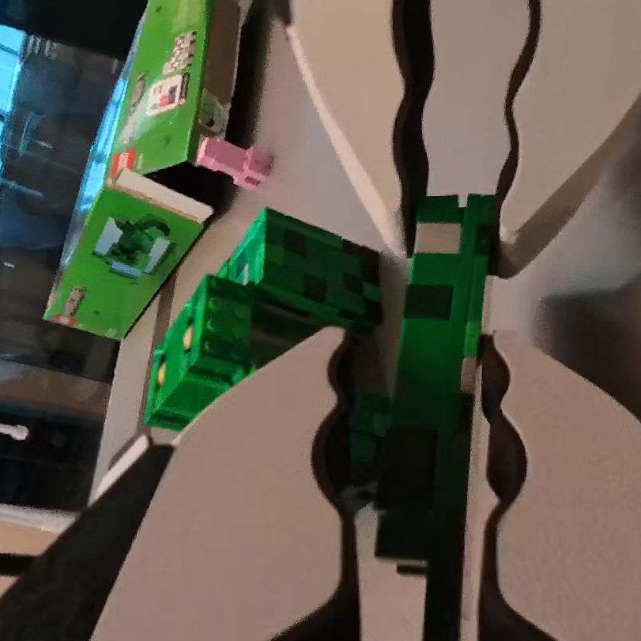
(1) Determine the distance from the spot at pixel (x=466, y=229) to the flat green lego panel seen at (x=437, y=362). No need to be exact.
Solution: 0.03 m
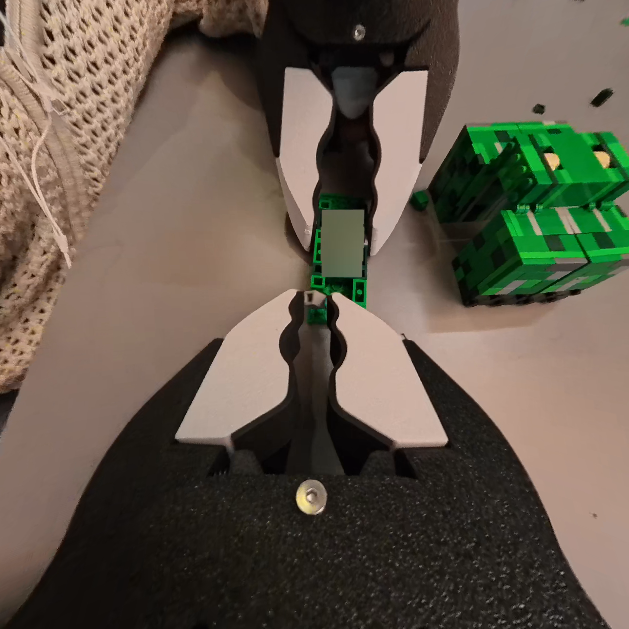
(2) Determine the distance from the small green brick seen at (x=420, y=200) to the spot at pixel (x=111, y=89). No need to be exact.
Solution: 0.23 m
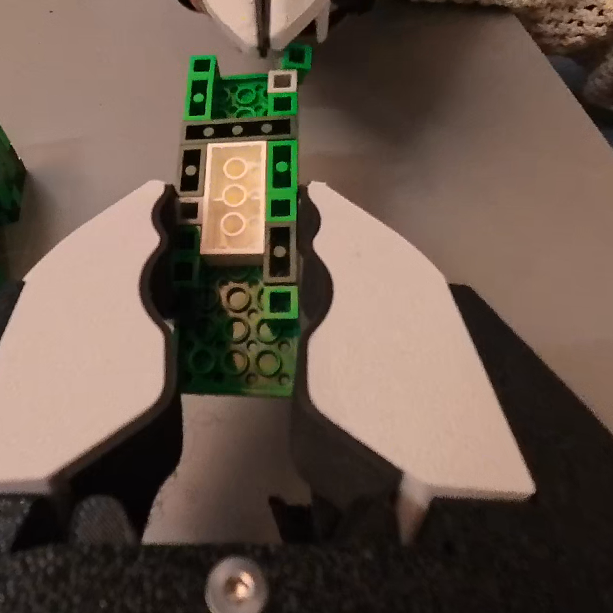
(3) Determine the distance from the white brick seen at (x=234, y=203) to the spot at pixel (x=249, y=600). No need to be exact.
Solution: 0.09 m
